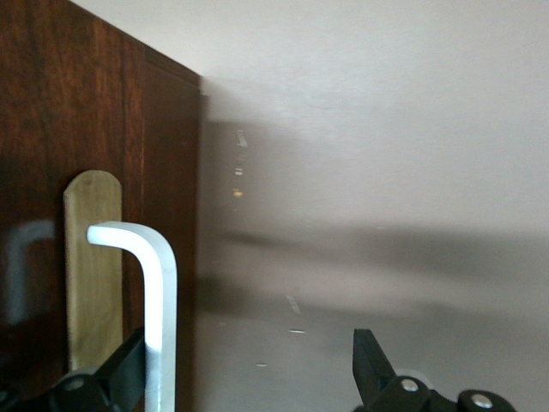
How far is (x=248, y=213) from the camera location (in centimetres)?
27.6

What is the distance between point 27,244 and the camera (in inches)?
4.78

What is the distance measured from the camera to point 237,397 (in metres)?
0.304

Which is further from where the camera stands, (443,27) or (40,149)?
(443,27)

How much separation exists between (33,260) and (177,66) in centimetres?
16.0

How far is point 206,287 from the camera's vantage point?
296 millimetres

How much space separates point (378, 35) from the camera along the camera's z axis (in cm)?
23.4

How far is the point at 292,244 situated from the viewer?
27.2 centimetres

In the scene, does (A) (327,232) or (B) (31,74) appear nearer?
(B) (31,74)

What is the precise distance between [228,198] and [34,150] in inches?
6.46

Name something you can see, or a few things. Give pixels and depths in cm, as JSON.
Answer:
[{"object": "white handle", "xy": [159, 318], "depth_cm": 13.3}]

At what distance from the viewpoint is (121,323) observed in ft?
0.553

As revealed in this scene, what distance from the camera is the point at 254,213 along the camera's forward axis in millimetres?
275

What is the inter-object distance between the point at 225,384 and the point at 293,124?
0.241m

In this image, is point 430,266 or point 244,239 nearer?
point 430,266

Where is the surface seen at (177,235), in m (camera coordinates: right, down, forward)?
(-0.075, 0.019, 0.250)

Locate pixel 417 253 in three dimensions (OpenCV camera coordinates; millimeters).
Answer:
(106, 33, 250)

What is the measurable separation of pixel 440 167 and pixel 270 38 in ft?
0.521
